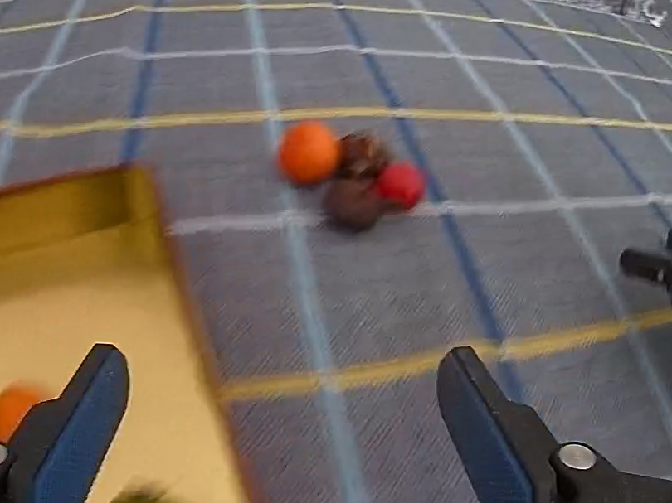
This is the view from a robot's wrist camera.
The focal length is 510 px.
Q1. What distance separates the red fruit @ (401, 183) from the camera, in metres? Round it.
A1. 0.31 metres

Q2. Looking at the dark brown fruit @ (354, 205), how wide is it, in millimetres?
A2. 39 millimetres

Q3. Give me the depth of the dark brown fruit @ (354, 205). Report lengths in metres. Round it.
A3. 0.30 metres

